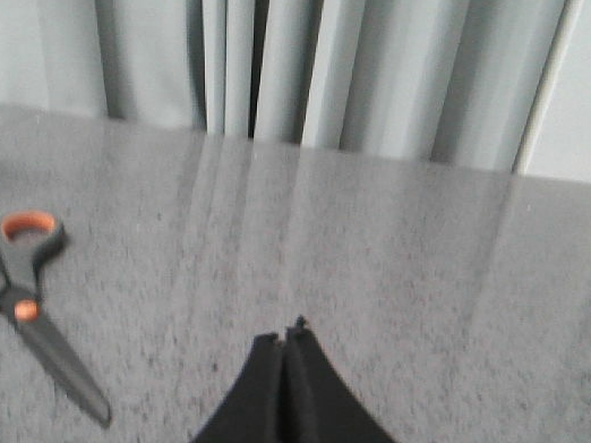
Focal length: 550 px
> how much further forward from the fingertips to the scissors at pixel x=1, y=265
~0.182 metres.
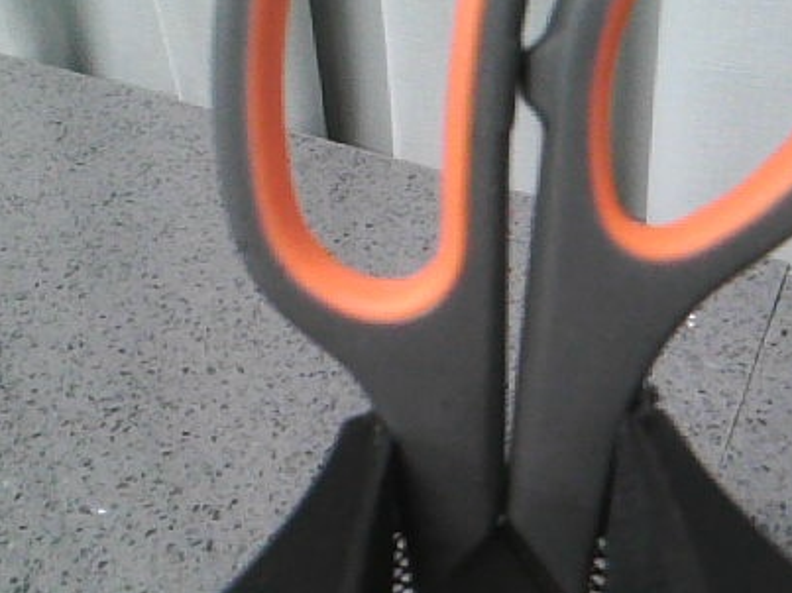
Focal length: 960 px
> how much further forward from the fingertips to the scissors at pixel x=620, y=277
~0.010 metres.
